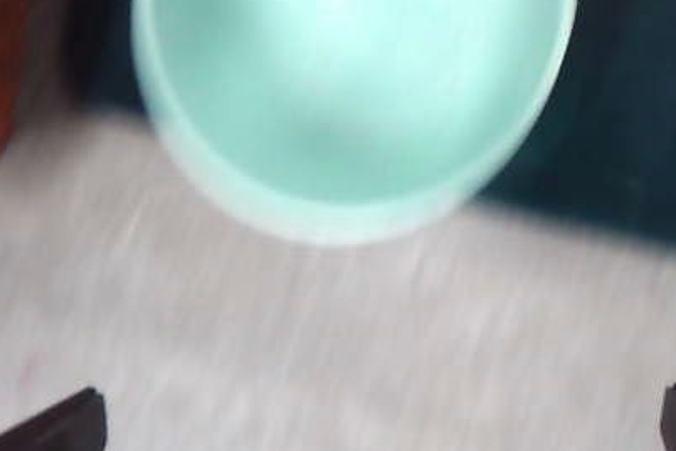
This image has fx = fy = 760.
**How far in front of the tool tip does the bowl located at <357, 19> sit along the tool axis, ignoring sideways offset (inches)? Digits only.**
6

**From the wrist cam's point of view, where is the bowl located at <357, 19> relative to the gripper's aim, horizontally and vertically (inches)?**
0 to the left, 2 up

